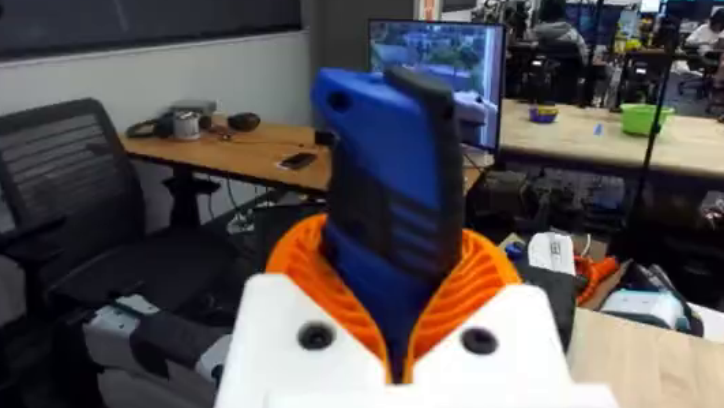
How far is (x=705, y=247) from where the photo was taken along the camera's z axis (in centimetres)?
205.4

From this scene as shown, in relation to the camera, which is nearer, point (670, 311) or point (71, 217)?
point (670, 311)

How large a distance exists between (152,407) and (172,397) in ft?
0.115

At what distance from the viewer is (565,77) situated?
3.992 meters

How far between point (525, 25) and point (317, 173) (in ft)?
10.240

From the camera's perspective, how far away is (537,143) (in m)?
2.127

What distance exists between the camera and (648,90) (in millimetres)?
2542

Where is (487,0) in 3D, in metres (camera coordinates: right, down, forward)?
(1.235, -2.001, 4.823)

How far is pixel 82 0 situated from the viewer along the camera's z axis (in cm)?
184.3

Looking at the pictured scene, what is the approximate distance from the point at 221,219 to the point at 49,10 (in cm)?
116.6

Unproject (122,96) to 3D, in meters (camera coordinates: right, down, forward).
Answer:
(-0.958, -0.432, 2.024)

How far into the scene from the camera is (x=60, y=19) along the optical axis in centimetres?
179.1

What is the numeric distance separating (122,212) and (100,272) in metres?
0.272

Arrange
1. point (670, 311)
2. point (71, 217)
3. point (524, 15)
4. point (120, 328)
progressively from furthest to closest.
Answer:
point (524, 15) > point (71, 217) > point (670, 311) > point (120, 328)

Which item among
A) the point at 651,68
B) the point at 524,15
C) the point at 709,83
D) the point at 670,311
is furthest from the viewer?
the point at 709,83

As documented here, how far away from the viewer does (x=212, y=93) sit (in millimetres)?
2415

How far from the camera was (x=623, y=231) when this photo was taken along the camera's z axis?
228.6 centimetres

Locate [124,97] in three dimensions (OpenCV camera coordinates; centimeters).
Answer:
(-95.3, -42.9, 203.7)

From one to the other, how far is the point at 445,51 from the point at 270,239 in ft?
2.608

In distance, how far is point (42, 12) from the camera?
1742mm

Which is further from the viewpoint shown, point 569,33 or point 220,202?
point 569,33

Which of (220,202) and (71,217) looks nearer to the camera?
(71,217)

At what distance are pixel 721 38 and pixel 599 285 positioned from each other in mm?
6379
